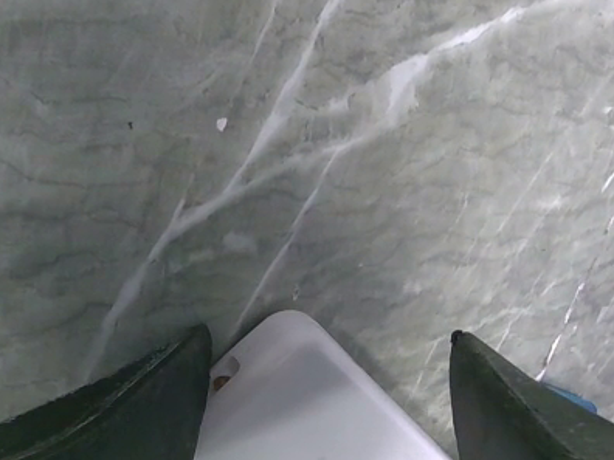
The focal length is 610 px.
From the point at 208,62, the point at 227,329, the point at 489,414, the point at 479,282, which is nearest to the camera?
the point at 489,414

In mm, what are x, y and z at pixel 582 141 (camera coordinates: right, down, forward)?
(89, -29, 192)

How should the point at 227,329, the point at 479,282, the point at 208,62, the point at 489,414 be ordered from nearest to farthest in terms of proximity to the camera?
the point at 489,414, the point at 208,62, the point at 227,329, the point at 479,282

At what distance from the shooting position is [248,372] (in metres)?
0.15

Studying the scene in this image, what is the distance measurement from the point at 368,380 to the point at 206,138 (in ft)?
0.27

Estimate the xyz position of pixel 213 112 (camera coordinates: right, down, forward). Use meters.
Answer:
(-0.020, -0.025, 0.133)

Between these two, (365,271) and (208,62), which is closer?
(208,62)

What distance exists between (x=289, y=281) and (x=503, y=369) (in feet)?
0.21

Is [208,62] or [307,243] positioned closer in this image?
[208,62]

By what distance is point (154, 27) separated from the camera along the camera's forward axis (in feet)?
0.40

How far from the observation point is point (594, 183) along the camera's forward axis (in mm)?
204

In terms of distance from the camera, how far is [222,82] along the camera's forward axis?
132 millimetres

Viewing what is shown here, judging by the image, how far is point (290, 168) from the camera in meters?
0.15

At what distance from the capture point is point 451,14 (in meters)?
0.15

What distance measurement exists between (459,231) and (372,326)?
39mm

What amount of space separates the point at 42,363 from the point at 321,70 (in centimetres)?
9.1

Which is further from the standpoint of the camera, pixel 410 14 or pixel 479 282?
pixel 479 282

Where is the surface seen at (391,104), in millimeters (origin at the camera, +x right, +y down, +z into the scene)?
(21, -31, 153)

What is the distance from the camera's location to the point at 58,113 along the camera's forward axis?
0.392 ft

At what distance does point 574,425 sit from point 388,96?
9.3 cm

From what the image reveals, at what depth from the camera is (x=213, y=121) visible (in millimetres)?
134

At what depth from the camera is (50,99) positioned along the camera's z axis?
0.12 m

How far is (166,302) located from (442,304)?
0.292 ft
